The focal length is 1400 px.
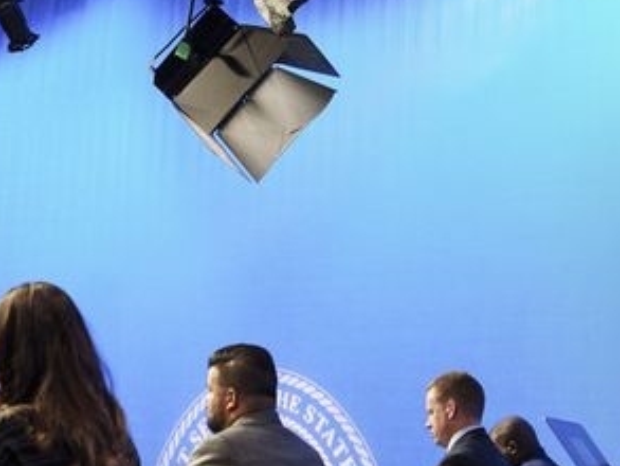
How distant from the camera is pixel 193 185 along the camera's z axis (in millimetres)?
9228

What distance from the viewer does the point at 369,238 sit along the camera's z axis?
28.1ft

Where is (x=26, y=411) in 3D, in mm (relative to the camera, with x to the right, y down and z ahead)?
(-570, 358, 2772)

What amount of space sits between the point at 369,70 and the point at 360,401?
80.6 inches

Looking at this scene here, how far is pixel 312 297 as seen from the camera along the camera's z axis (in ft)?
28.4

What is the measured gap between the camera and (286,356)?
28.5ft

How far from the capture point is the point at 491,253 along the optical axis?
27.0 ft

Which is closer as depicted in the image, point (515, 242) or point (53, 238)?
point (515, 242)

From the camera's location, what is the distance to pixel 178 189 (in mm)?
9272

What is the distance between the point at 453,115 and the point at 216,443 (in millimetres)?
4922

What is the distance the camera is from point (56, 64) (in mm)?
9998

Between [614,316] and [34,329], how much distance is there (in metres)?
5.50

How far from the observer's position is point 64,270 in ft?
31.6

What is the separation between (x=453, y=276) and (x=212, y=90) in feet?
6.66

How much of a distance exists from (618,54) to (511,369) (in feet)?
6.09

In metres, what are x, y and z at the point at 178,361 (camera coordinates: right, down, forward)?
(-0.85, 0.83, 9.03)

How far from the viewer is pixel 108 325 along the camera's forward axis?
9297mm

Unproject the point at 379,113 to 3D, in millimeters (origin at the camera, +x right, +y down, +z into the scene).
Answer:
(419, -724, 8753)

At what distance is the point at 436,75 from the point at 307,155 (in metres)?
0.92
